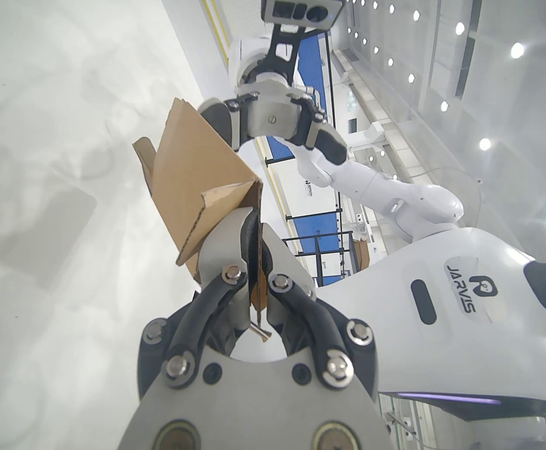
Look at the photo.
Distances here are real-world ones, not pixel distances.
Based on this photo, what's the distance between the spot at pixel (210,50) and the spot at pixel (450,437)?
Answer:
24.0ft
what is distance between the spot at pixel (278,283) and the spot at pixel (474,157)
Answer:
16.6ft
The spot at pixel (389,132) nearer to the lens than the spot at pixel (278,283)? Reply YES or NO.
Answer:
NO
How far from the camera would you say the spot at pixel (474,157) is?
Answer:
11.7ft
